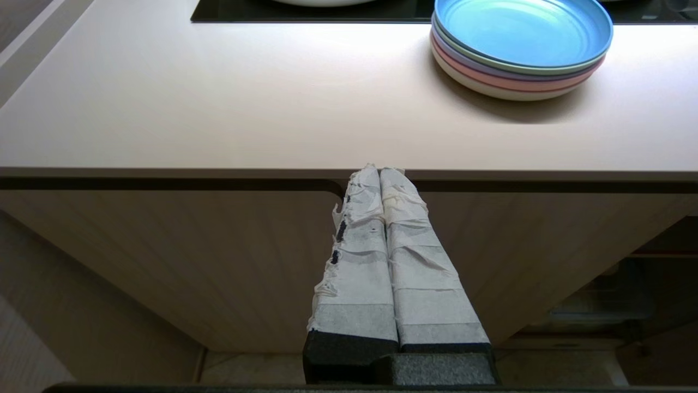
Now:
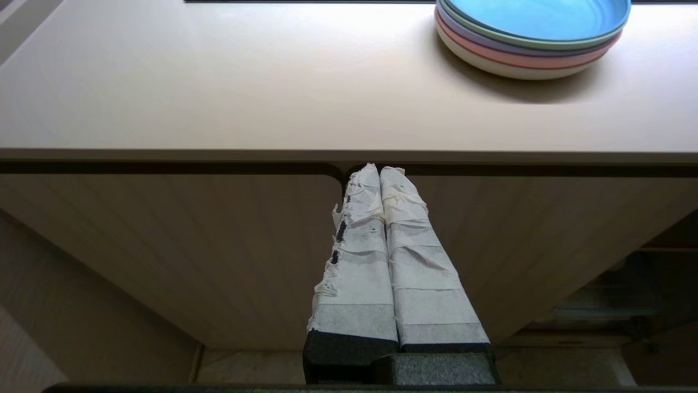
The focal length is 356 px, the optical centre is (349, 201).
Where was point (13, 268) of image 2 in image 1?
[27, 276]
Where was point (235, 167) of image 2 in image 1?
[242, 183]
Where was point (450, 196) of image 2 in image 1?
[445, 210]
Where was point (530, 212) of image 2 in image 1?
[521, 224]
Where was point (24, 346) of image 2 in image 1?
[37, 351]
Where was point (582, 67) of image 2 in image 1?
[569, 90]
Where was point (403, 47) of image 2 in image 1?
[400, 67]
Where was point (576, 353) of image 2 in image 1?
[571, 355]
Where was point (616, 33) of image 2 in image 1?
[599, 58]
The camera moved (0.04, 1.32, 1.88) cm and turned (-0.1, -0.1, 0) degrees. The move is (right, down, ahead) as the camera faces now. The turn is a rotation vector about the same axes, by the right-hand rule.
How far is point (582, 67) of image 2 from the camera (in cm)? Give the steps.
Same point in image 1: (569, 90)
Lens distortion: small
Without the rotation = (569, 90) rotated by (0.1, 0.1, 0) degrees = (570, 89)
Parallax in y = 89 - 67 = 22 px
Pixels from centre = 89 - 201 = -112 px
Depth = (focal length * move down - pixels from centre * move ahead) / parallax = (356 * 1.32 - (-112) * 1.88) / 22 = (469.92 - (-210.56)) / 22 = 680.48 / 22 = 30.9 cm
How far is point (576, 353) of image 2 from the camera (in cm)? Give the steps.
Same point in image 1: (571, 355)
Lens distortion: small
Without the rotation = (571, 355) rotated by (0.1, 0.1, 0) degrees = (572, 354)
Parallax in x = 572 - 576 = -4 px, too small to triangulate
Depth by eye ≈ 98.0 cm
